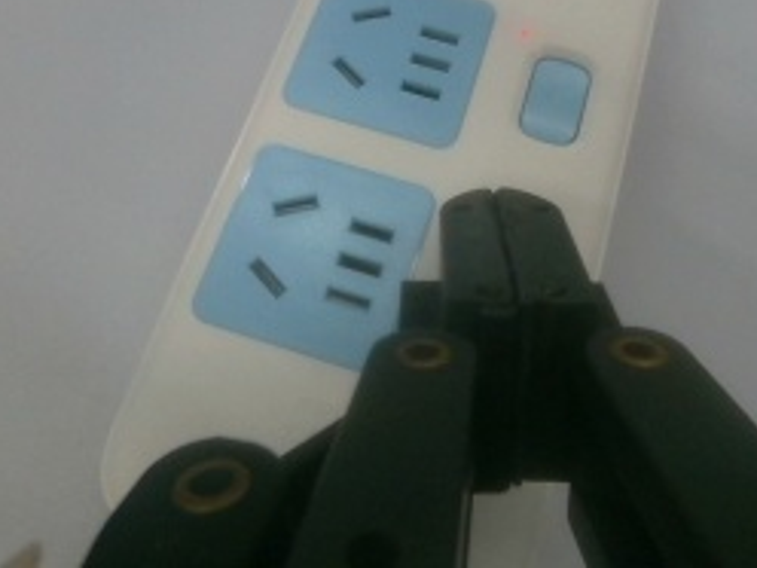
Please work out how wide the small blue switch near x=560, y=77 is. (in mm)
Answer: 11 millimetres
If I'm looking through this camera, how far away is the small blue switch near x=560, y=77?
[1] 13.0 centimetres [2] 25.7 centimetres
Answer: 1
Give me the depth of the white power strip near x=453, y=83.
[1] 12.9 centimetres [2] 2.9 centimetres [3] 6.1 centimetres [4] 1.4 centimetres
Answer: 1
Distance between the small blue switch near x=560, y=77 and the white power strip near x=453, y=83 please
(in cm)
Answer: 2.1 centimetres
